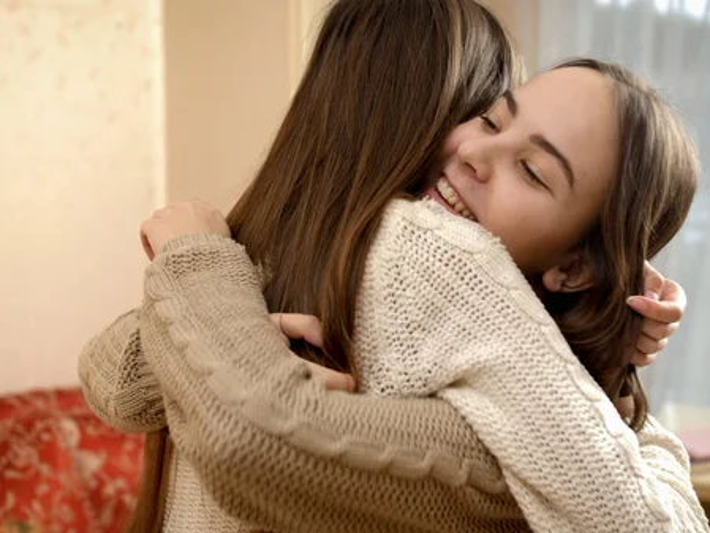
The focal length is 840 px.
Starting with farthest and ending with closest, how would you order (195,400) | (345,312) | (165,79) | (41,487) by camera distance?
(165,79), (41,487), (345,312), (195,400)

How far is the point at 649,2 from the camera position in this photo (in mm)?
2783

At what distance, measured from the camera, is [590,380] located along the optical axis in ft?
2.55

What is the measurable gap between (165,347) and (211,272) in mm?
87

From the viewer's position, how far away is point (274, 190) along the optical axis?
949 mm

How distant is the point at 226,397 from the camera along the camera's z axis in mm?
667

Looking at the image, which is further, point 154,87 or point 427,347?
point 154,87

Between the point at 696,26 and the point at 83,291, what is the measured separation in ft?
7.00

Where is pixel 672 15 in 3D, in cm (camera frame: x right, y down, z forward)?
(104, -82, 275)

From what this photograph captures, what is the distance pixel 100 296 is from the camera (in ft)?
8.71

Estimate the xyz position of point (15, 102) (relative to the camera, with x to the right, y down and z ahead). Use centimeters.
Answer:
(-94, -46, 235)

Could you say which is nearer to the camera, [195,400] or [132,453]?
[195,400]

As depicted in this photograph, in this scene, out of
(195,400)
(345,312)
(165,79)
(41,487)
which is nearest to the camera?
(195,400)

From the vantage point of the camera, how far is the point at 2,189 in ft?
7.70

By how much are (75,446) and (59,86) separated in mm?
1026

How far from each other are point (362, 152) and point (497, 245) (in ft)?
0.60

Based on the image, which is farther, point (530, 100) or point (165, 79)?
point (165, 79)

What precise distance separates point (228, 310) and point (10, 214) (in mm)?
1846

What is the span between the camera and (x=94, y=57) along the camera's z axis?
2.52 metres

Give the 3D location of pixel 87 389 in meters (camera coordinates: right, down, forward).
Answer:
(-0.31, 0.14, 0.97)

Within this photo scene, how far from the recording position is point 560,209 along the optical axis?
0.90m

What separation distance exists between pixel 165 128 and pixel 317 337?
202 centimetres

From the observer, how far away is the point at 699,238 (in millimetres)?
2860
